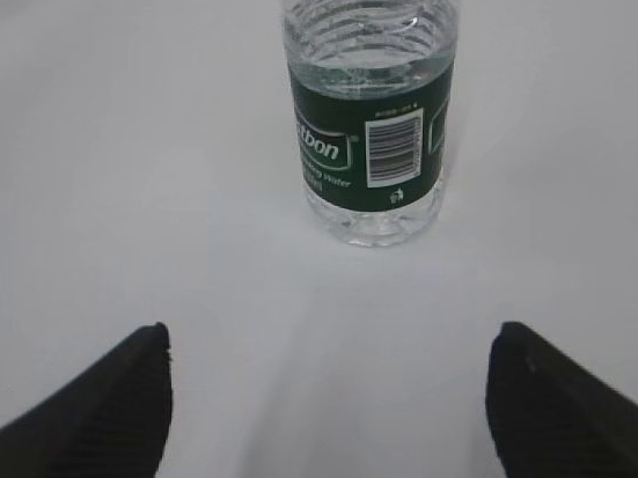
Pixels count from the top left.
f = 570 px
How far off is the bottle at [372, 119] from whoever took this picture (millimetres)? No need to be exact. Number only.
188

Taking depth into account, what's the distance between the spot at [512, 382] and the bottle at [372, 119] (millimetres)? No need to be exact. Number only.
111

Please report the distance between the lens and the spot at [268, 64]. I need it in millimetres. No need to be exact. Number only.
350

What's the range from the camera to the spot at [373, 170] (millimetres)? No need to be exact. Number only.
206

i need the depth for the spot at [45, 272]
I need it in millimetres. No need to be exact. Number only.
251

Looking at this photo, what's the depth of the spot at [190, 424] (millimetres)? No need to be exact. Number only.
197

